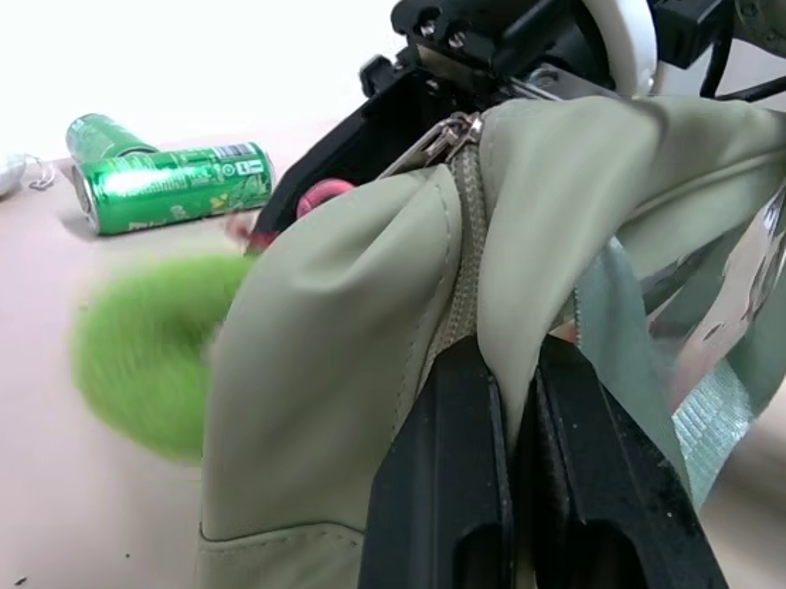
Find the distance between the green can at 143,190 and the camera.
about 40.7 cm
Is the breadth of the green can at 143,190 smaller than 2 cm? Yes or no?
no
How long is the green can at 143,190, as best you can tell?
about 14.3 cm
